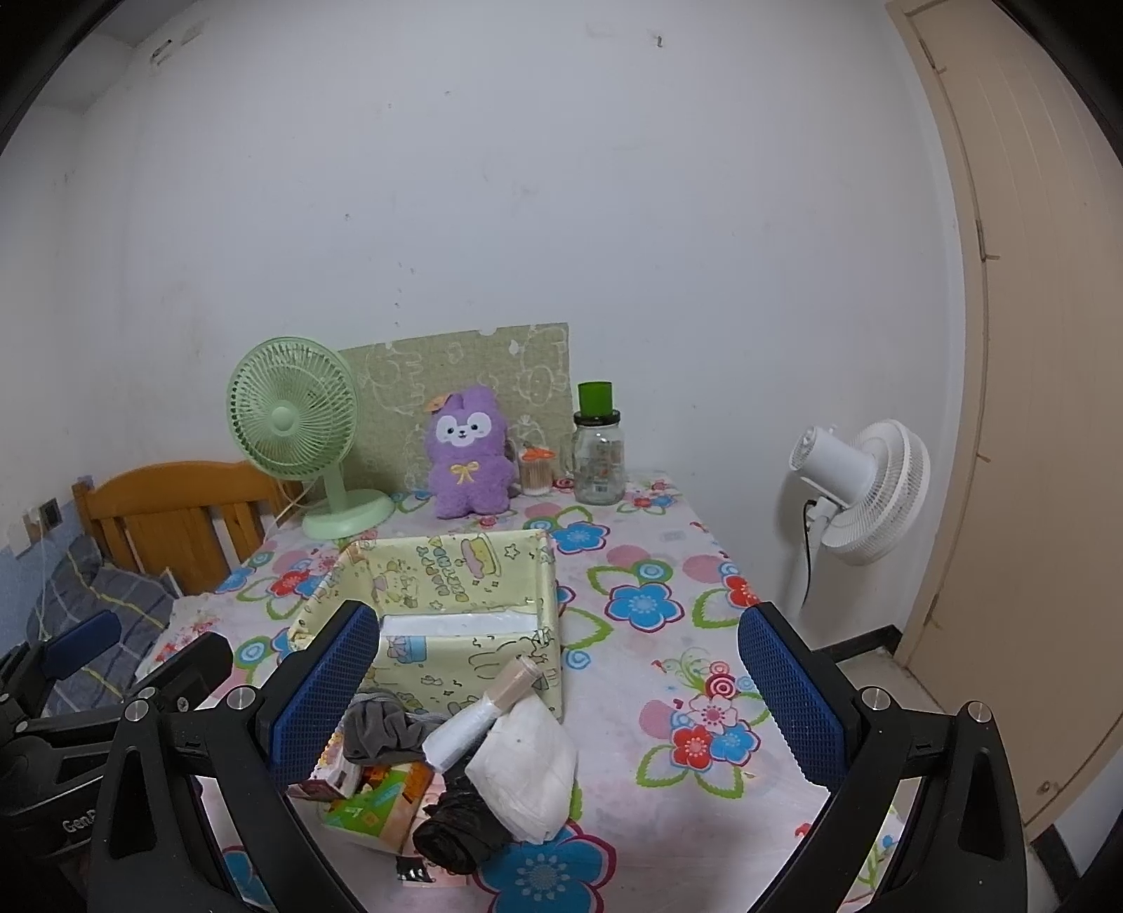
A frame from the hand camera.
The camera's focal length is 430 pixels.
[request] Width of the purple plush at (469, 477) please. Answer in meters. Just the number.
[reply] 0.12
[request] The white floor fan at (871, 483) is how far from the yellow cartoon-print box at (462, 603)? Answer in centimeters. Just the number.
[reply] 69
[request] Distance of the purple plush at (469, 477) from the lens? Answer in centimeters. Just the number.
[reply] 65
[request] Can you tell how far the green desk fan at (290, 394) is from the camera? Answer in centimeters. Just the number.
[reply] 50
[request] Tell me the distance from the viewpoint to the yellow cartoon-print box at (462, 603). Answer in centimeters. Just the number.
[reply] 41
